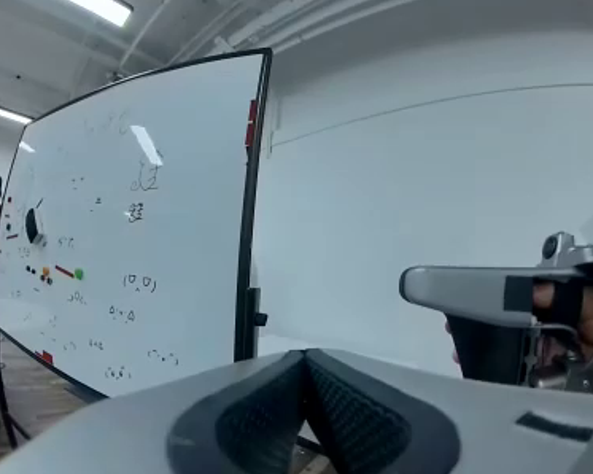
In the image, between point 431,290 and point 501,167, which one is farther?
point 501,167

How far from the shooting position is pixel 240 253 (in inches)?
17.22

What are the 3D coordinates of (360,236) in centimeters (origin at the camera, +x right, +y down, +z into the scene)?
(35.9, -0.4, 132.6)

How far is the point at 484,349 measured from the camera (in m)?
0.140

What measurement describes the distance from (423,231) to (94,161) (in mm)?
1369

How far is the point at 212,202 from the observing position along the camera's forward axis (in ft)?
1.516

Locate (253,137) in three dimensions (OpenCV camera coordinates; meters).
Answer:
(-0.089, -0.206, 0.472)

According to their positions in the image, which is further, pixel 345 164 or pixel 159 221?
pixel 345 164

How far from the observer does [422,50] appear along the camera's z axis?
4.002 feet

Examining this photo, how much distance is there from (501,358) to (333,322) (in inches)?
50.23

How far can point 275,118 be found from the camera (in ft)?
6.025

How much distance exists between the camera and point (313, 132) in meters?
1.607

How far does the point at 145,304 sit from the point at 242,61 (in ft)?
2.024

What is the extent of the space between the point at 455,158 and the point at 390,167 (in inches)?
14.08

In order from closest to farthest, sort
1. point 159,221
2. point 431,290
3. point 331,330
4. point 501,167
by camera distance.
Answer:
point 431,290 → point 159,221 → point 501,167 → point 331,330

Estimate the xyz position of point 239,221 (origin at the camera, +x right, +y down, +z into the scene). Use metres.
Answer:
(-0.109, -0.029, 0.447)

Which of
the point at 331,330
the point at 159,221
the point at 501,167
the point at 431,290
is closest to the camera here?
the point at 431,290

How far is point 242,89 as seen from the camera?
49.7 centimetres

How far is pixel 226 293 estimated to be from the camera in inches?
16.90

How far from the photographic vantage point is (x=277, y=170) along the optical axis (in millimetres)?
1726

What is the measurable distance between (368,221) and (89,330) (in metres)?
1.286

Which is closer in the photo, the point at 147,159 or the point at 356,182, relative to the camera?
the point at 147,159

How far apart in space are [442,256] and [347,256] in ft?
1.676
